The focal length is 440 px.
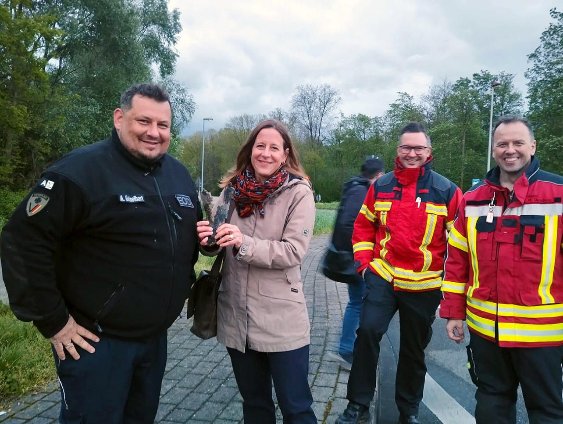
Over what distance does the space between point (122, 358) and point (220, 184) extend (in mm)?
1183

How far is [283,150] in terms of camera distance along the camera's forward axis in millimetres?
2635

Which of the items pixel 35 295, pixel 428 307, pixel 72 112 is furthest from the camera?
pixel 72 112

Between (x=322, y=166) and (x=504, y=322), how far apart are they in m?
43.3

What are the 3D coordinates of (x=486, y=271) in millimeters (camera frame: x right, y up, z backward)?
(1191, -342, -2568)

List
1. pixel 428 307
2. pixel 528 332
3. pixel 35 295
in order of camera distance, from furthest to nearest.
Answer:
pixel 428 307 > pixel 528 332 > pixel 35 295

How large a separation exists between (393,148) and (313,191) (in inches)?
1533

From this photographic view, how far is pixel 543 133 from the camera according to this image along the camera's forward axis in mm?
32312

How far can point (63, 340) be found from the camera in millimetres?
2041

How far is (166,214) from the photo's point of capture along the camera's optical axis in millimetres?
2270

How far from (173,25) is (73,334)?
25.5 metres

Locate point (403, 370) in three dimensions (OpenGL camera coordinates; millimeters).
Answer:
(917, -1191, -3328)

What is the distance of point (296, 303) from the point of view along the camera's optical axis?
253cm

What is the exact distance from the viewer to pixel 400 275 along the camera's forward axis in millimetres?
3164

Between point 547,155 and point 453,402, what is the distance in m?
31.3

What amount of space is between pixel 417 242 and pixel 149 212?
6.24 feet

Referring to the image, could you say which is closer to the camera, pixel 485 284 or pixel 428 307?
pixel 485 284

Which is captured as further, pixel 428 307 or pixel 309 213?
pixel 428 307

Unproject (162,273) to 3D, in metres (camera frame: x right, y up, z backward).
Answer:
(-0.60, -0.31, -2.25)

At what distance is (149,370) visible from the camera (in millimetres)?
2402

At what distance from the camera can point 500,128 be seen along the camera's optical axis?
2660mm

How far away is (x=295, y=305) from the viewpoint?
8.29 feet
